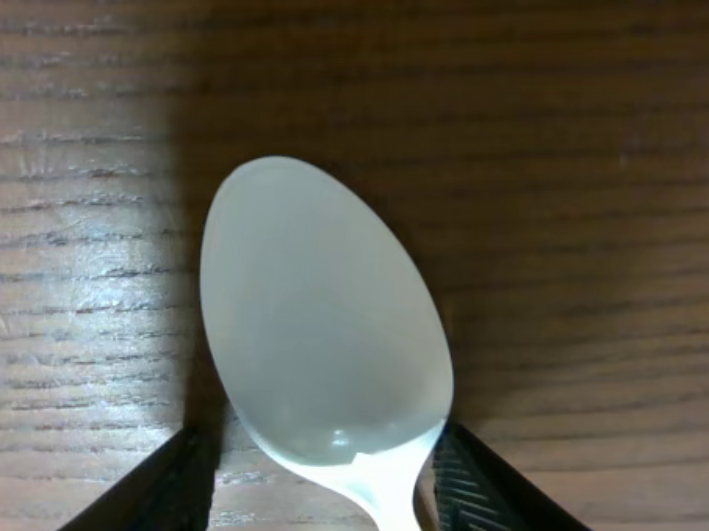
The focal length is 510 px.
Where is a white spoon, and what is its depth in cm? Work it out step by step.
Position in the image: (327, 343)
Opposite edges: (231, 398), (441, 328)
Size in the image = √((441 − 231)² + (398 − 328)²) = 221 px
True size ≈ 3.7 cm
Depth = focal length × true size ÷ size in the image = 510 × 3.7 ÷ 221 = 8.5 cm
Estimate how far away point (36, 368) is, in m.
0.088
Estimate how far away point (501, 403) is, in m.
0.094
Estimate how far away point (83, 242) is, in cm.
7.8
